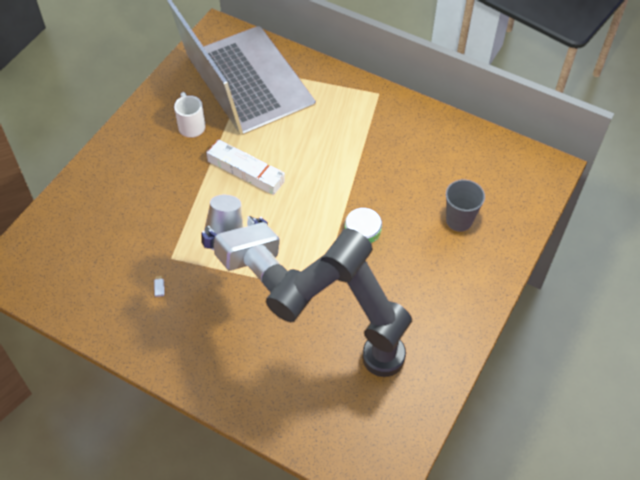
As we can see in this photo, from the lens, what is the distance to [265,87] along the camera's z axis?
2.334 meters

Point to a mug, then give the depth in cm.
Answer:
(189, 116), 219.4 cm

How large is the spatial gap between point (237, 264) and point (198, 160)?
19.88 inches

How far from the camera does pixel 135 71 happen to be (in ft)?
10.937

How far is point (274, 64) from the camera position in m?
2.381

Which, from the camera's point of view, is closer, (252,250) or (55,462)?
(252,250)

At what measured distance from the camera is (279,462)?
1791 millimetres

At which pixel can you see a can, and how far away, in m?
(365, 223), 2.071 m

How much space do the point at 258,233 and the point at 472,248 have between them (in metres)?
0.543

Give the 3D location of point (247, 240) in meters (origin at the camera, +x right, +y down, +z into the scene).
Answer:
(-0.145, 0.001, 1.796)

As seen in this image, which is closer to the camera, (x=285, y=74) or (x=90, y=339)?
(x=90, y=339)

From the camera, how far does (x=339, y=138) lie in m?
2.257

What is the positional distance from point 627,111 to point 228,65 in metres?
1.603

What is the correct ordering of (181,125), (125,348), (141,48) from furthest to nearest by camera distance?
1. (141,48)
2. (181,125)
3. (125,348)

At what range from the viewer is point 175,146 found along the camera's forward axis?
2240mm

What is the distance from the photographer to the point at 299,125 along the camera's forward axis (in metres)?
2.280

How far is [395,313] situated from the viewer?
1.778m

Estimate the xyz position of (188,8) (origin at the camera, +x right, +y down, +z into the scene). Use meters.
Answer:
(-0.516, -0.908, 3.524)

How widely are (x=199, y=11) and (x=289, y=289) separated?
6.968 feet
